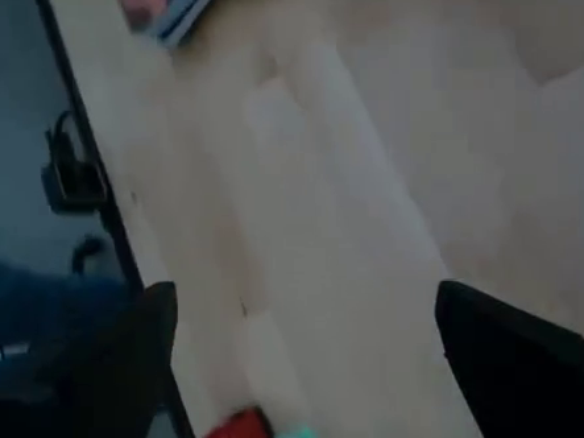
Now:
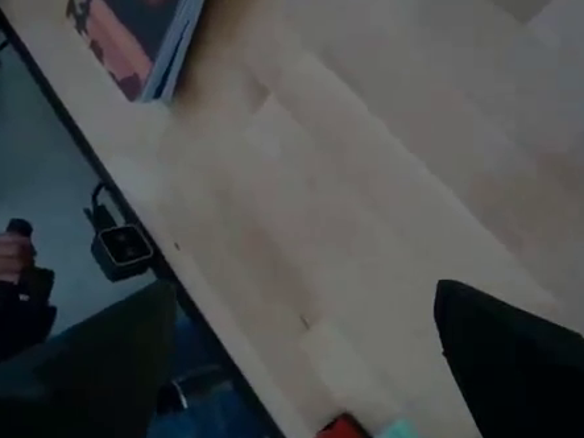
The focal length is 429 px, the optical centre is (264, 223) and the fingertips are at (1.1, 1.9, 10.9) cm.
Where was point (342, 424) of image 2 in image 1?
[250, 416]
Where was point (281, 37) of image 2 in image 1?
[305, 18]
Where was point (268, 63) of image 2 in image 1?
[285, 39]
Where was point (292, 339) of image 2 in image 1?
[226, 324]
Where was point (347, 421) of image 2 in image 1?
[256, 414]
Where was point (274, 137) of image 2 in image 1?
[270, 115]
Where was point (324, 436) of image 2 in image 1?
[230, 423]
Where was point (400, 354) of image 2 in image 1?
[327, 361]
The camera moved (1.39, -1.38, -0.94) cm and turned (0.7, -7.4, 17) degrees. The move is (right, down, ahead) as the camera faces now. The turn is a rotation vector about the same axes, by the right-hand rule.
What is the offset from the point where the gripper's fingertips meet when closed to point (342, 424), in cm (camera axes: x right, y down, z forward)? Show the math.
Same point in image 1: (250, 416)
Lens distortion: small
With the camera's turn undone = (250, 416) rotated by (-0.7, 7.4, -17) degrees = (364, 412)
Parallax in x = 364 - 342 = 22 px
Pixels from centre = 364 - 264 = 100 px
Depth = (focal length * move right - pixels from centre * move ahead) / parallax = (429 * 1.39 - 100 * (-0.94)) / 22 = (596.31 - (-94)) / 22 = 690.31 / 22 = 31.4 cm
Right of the camera = (x - centre x) * depth / focal length = (342 - 264) * 31.4 / 429 = 5.7 cm
Down from the camera = (y - centre y) * depth / focal length = (424 - 223) * 31.4 / 429 = 14.7 cm
Offset = (right, down, depth) - fingertips = (5.7, 14.7, 31.4) - (1.1, 1.9, 10.9) = (4.6, 12.8, 20.5) cm
Between the fingers? no
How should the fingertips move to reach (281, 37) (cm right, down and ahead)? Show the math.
Same point in image 1: (305, 18)
Lens distortion: small
With the camera's turn undone = (305, 18) rotated by (-0.7, 7.4, -17) degrees = (299, 11)
Parallax in y = 11 - 37 = -26 px
Pixels from centre = 11 - 223 = -212 px
Depth = (focal length * move down - pixels from centre * move ahead) / parallax = (429 * (-1.38) - (-212) * (-0.94)) / (-26) = (-592.02 - 199.28) / (-26) = -791.3 / (-26) = 30.4 cm
Right of the camera = (x - centre x) * depth / focal length = (281 - 264) * 30.4 / 429 = 1.2 cm
Down from the camera = (y - centre y) * depth / focal length = (37 - 223) * 30.4 / 429 = -13.2 cm
Offset = (right, down, depth) - fingertips = (1.2, -13.2, 30.4) - (1.1, 1.9, 10.9) = (0.1, -15.1, 19.5) cm
Between the fingers? no
